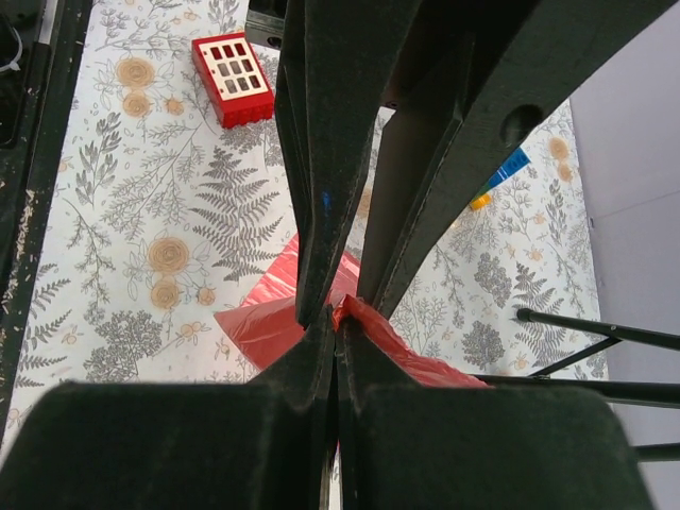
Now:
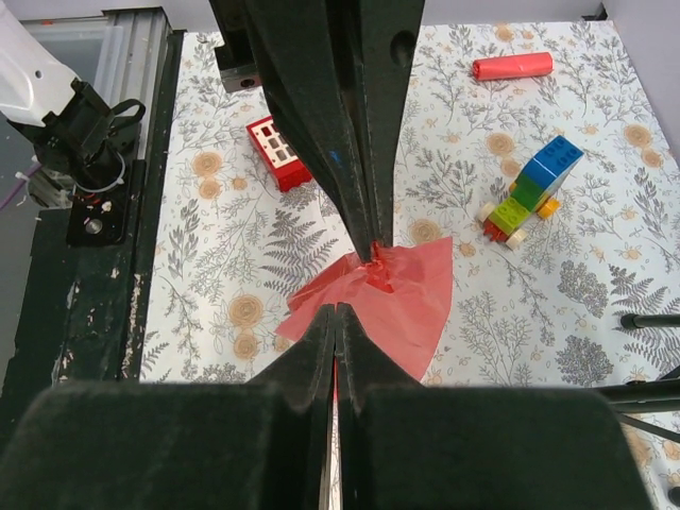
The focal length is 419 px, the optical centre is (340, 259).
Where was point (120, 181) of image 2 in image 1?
[15, 66]
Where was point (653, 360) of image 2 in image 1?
[534, 349]
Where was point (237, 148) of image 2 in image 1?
[175, 63]
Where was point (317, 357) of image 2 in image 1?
on the gripper
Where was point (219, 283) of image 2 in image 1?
[139, 219]
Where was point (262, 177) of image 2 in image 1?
[203, 106]
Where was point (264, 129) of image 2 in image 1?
[213, 49]
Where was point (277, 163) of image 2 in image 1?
[226, 94]
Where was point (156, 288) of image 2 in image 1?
[58, 212]
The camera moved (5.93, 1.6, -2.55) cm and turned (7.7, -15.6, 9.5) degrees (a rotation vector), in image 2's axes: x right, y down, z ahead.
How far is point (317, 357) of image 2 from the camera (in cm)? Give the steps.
Match in image 1: it moves with the camera, so can't triangulate
Estimated depth ~ 9.6 cm
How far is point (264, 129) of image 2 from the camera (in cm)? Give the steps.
Match in image 1: (213, 49)
Lens distortion: small
With the camera's turn undone = (213, 49) rotated by (-7.7, 15.6, -9.5) degrees = (309, 136)
Disparity in x = 309 - 264 = 45 px
Pixels from centre = 309 - 340 = -31 px
Depth = (focal length * move right - pixels from centre * move ahead) / disparity = (419 * 5.93 - (-31) * (-2.55)) / 45 = (2484.67 - 79.05) / 45 = 2405.62 / 45 = 53.5 cm
